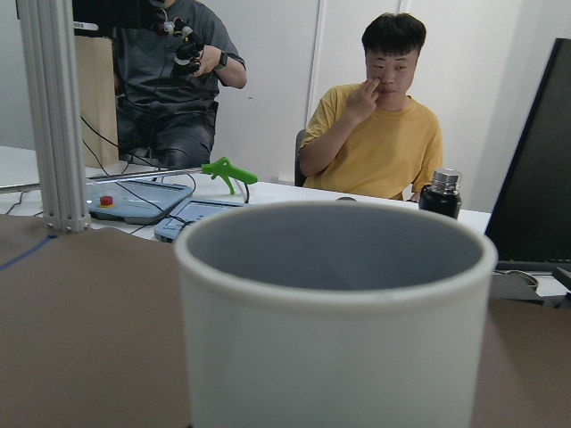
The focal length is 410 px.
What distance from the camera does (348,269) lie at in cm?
12.8

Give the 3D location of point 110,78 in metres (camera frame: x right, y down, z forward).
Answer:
(-0.554, -0.423, 1.294)

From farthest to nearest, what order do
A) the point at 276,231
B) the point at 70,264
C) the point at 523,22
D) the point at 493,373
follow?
the point at 523,22 > the point at 70,264 > the point at 493,373 > the point at 276,231

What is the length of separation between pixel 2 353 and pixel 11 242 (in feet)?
0.87

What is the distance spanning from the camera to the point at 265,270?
12.6 centimetres

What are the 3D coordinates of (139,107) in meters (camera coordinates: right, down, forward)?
(-0.576, -0.413, 1.618)

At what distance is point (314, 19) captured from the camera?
2.24m

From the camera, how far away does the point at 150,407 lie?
36.8cm

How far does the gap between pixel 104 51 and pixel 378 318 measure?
4.604ft

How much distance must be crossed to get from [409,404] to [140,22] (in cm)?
128.2

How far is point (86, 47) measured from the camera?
1201 mm

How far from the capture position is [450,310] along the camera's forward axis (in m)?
0.08

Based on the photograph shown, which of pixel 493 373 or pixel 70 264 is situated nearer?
pixel 493 373

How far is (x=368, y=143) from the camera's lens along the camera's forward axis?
1.49 m

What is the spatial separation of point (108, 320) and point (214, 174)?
2.280ft

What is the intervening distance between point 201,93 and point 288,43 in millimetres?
848

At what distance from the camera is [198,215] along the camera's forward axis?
97.4 centimetres

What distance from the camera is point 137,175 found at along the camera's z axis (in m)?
1.10

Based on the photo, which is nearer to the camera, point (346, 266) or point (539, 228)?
point (346, 266)

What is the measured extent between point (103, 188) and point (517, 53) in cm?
213.6

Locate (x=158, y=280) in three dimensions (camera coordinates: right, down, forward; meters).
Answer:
(-0.174, 0.092, 0.561)

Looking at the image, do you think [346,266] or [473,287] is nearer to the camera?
[473,287]

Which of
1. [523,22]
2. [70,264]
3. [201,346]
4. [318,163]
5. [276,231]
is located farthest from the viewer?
[523,22]
